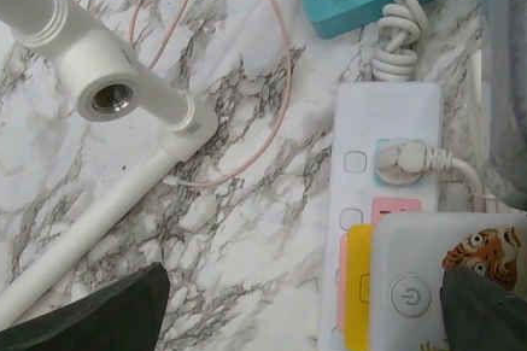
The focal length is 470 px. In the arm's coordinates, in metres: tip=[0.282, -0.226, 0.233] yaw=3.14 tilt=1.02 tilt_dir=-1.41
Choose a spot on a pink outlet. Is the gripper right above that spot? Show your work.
Pink outlet: pixel (392, 202)
Going straight down, the gripper lands at: (350, 279)
Offset right in the picture ~ 0.006 m
Offset up in the picture ~ 0.053 m
Picture right, in the arm's axes = (cos(yaw), sin(yaw)) = (cos(3.14), sin(3.14)) = (-1.000, 0.002)
Picture up, in the arm's axes = (-sin(yaw), cos(yaw)) = (-0.002, -1.000)
Move = offset right * picture right + offset up * picture up = 0.006 * (-1.000, 0.002) + 0.053 * (-0.002, -1.000) = (-0.006, -0.053) m
New position = tip + move = (0.282, -0.226) + (-0.006, -0.053) = (0.276, -0.279) m
Length of the move = sqrt((-0.006)**2 + (-0.053)**2) = 0.053 m
Lined up (within 0.02 m)? 0.053 >= 0.02, so no
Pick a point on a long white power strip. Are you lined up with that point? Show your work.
Long white power strip: pixel (376, 113)
Going straight down, the gripper lands at: (350, 279)
Offset right in the picture ~ -0.003 m
Offset up in the picture ~ 0.117 m
Picture right, in the arm's axes = (cos(yaw), sin(yaw)) = (cos(3.14), sin(3.14)) = (-1.000, 0.002)
Picture up, in the arm's axes = (-sin(yaw), cos(yaw)) = (-0.002, -1.000)
Move = offset right * picture right + offset up * picture up = -0.003 * (-1.000, 0.002) + 0.117 * (-0.002, -1.000) = (0.003, -0.117) m
New position = tip + move = (0.282, -0.226) + (0.003, -0.117) = (0.285, -0.343) m
Length of the move = sqrt(0.003**2 + (-0.117)**2) = 0.117 m
Lined up (within 0.02 m)? 0.117 >= 0.02, so no
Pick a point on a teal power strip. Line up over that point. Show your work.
Teal power strip: pixel (339, 7)
Going straight down, the gripper lands at: (350, 279)
Offset right in the picture ~ -0.030 m
Offset up in the picture ~ 0.205 m
Picture right, in the arm's axes = (cos(yaw), sin(yaw)) = (cos(3.14), sin(3.14)) = (-1.000, 0.002)
Picture up, in the arm's axes = (-sin(yaw), cos(yaw)) = (-0.002, -1.000)
Move = offset right * picture right + offset up * picture up = -0.030 * (-1.000, 0.002) + 0.205 * (-0.002, -1.000) = (0.030, -0.205) m
New position = tip + move = (0.282, -0.226) + (0.030, -0.205) = (0.312, -0.431) m
Length of the move = sqrt(0.030**2 + (-0.205)**2) = 0.207 m
Lined up already (within 0.02 m)? 0.207 >= 0.02, so no
